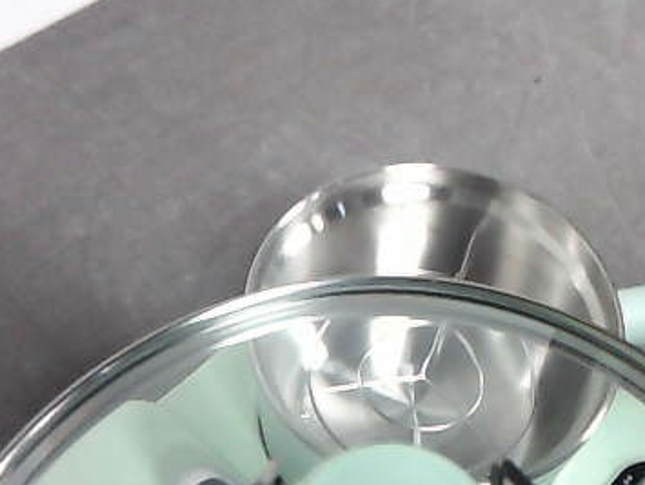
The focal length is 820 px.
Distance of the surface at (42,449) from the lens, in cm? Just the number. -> 15.8
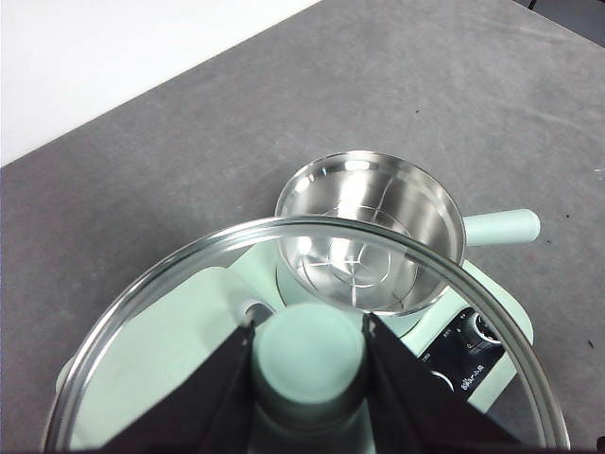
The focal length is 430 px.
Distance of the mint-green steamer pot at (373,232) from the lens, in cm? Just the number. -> 18.0
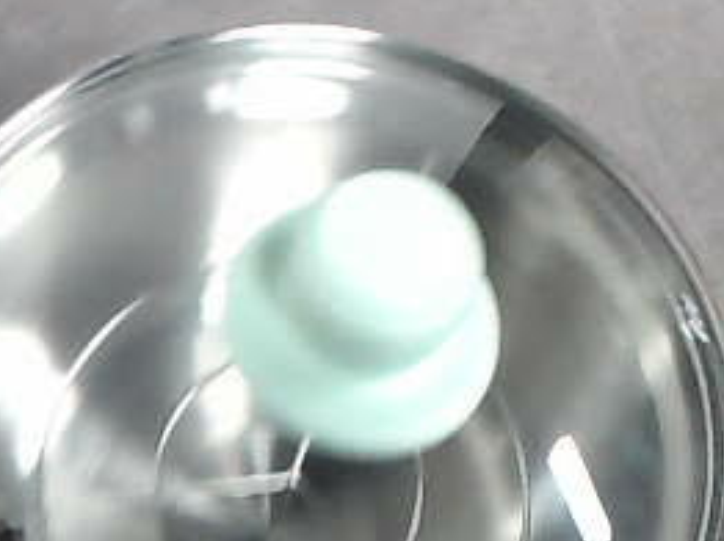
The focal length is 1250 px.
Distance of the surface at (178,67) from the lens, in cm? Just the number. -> 25.4
